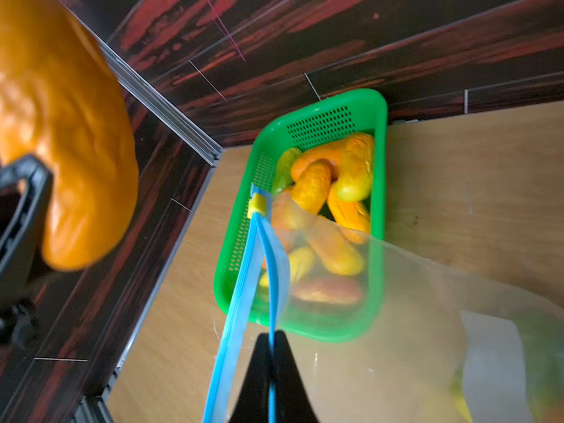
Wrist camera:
Prompt: distance from the point at (29, 118) to the point at (462, 233), in meters? Roughly is fine. Answer in JSON.
Response: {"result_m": 0.43}

Prompt: How far into the scene is the point at (29, 118), counting from the camera, in meters? Roughly is fine. Answer in JSON.
Response: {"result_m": 0.11}

Prompt: Using depth, how far is the point at (535, 147) from the point at (190, 282), in meters? Roughly is fine. Answer in JSON.
Response: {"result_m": 0.65}

Prompt: Is the point at (17, 66) located more distant from the camera compared to the point at (151, 194)? Answer in JSON.
Response: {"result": false}

Prompt: So how far away from us is the point at (535, 147) in this picture, in meters? Roughly is fine. Answer in JSON.
Response: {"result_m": 0.33}

Prompt: Is it the point at (190, 282) or the point at (462, 233) that's closer to the camera? Answer in JSON.
Response: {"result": "point at (462, 233)"}

Prompt: Depth reading at the point at (232, 172), in meters? Roughly is fine. Answer in JSON.
Response: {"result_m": 0.68}

